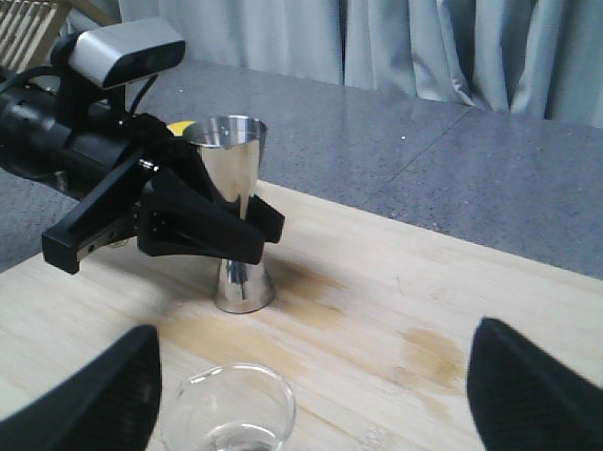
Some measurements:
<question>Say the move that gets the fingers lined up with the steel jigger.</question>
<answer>The move is 50 millimetres left and 8 millimetres up.</answer>
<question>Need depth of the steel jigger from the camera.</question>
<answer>298 millimetres.</answer>
